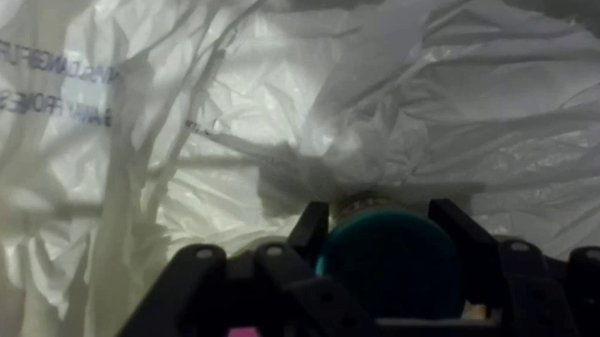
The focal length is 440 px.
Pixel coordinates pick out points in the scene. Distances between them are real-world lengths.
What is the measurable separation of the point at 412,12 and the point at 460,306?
0.103m

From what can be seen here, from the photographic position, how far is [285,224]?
0.184m

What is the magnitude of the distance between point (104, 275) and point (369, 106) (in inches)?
4.40

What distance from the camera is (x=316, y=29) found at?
0.530ft

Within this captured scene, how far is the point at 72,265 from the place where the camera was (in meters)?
0.134

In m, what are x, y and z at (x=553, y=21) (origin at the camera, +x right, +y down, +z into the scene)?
(0.091, -0.053, 0.158)

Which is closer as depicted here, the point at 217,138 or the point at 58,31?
the point at 58,31

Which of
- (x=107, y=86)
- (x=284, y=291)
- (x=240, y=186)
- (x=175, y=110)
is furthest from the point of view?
(x=240, y=186)

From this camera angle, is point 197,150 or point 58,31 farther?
point 197,150

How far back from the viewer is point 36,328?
0.427 ft

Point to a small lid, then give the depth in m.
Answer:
(393, 262), 0.142 m

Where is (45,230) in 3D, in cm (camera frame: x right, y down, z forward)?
(-7.5, 1.8, 12.8)

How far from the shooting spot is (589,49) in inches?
6.37

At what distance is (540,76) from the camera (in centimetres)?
16.7

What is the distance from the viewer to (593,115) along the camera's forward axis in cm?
17.0

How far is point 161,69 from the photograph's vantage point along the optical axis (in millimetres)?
140

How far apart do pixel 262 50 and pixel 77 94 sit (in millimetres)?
68

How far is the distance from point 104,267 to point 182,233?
4.5 cm
